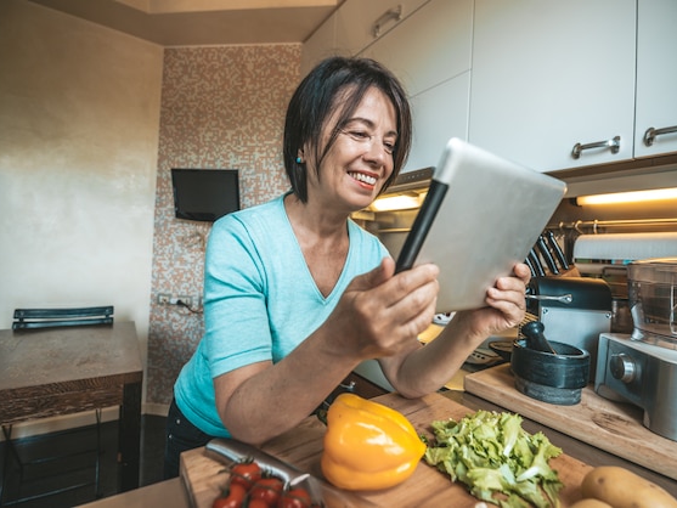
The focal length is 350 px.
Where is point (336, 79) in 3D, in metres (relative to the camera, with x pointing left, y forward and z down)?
(0.00, 0.79, -0.39)

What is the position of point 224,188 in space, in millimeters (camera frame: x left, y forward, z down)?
(832, 2602, -476)

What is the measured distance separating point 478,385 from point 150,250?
2.58m

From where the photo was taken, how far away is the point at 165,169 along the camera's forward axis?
274 centimetres

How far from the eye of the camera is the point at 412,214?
86.2 inches

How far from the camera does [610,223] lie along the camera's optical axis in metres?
1.30

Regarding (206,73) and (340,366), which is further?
(206,73)

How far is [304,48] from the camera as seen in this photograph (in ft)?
8.41

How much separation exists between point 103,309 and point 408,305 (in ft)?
7.77

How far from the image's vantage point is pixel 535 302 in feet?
3.73

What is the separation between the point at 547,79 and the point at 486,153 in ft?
3.30

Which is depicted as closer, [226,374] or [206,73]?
[226,374]

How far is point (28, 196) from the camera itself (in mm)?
2356

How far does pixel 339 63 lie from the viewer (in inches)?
31.9

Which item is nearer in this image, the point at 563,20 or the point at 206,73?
the point at 563,20

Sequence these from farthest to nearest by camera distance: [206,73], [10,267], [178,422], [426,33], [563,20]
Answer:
1. [206,73]
2. [10,267]
3. [426,33]
4. [563,20]
5. [178,422]

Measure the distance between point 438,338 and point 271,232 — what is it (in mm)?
431

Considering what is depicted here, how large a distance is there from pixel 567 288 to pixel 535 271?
0.99ft

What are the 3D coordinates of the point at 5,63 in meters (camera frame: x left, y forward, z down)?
(2.08, 2.27, -1.19)

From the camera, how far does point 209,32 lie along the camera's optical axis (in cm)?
256

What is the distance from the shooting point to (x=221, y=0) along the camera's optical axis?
7.41 feet

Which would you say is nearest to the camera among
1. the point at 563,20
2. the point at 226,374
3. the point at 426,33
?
the point at 226,374

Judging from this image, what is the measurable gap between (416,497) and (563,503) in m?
0.22
